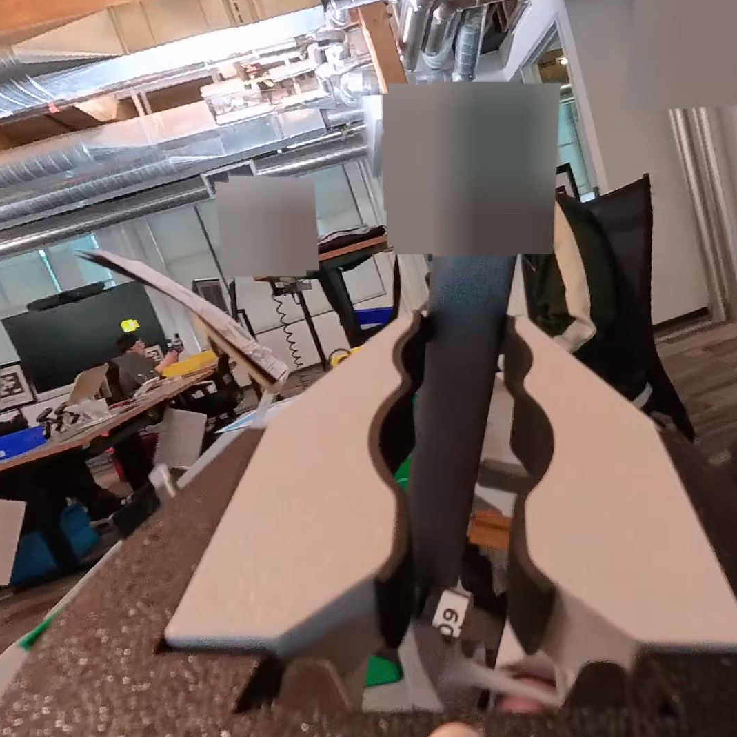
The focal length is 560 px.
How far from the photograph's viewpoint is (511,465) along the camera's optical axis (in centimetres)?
26.1

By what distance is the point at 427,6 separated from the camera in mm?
3406

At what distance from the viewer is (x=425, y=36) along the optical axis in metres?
3.890

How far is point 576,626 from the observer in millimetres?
64

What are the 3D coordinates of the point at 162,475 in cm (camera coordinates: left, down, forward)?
(29.3, 16.1, 90.1)

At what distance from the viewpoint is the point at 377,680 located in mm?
410

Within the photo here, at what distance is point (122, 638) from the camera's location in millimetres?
69

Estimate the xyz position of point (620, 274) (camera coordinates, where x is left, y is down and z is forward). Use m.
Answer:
(-0.601, -0.224, 1.218)

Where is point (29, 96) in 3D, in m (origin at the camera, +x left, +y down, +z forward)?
(1.861, -1.563, 3.610)

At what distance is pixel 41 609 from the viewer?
9.743ft

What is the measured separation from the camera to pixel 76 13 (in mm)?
3903

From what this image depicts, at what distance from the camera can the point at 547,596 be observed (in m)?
0.066
